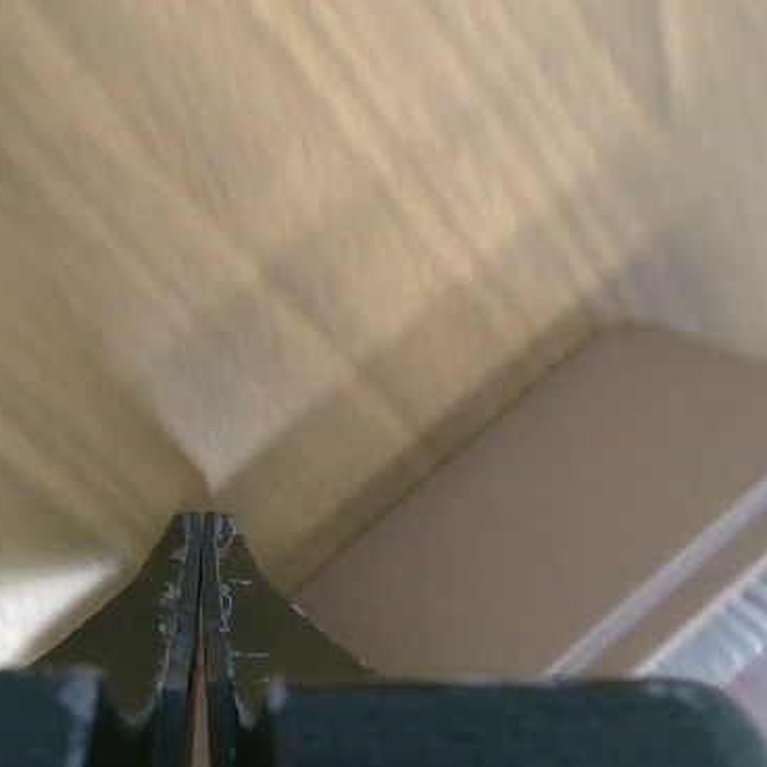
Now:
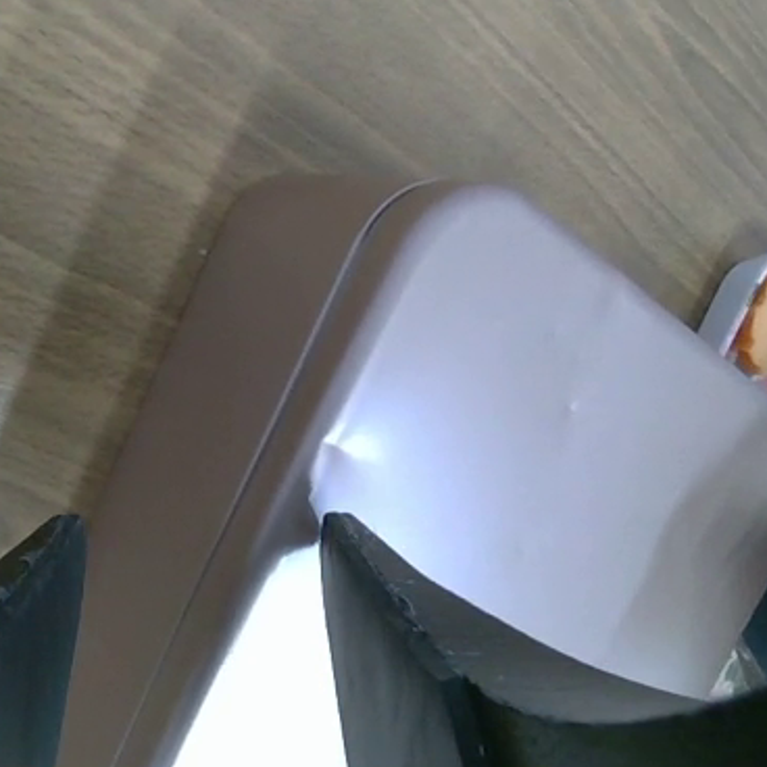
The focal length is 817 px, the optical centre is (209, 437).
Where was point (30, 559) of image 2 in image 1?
on the gripper
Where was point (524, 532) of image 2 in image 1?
out of view
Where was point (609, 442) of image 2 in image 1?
out of view
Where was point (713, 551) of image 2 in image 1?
out of view
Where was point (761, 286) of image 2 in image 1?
out of view
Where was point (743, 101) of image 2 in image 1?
out of view
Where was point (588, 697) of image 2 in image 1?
on the gripper
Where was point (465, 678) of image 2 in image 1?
on the gripper
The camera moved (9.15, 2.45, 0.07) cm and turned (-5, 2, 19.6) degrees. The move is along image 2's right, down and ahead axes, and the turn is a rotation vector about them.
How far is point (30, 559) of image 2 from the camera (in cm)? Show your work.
Same point in image 1: it moves with the camera, so can't triangulate
Depth ≈ 11.9 cm
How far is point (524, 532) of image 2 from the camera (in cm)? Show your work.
Same point in image 1: out of view, so can't triangulate
Depth ≈ 18.8 cm
